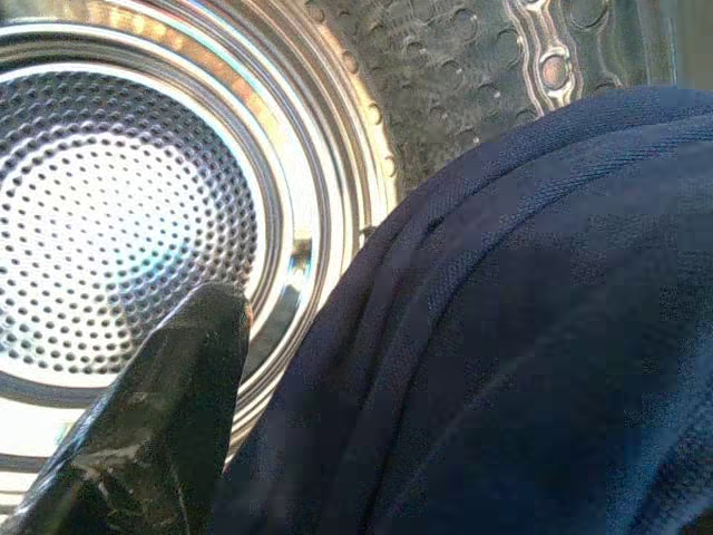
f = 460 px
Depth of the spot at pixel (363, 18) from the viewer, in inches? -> Roughly 16.7 in from the viewpoint.
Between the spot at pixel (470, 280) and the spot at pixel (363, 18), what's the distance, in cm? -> Looks like 41.9 cm.
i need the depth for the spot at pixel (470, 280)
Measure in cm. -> 7.8 cm or so.
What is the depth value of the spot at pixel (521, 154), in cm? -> 9.2 cm, roughly.
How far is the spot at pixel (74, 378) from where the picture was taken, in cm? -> About 44.2 cm.
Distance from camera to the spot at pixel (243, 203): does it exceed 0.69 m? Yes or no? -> no
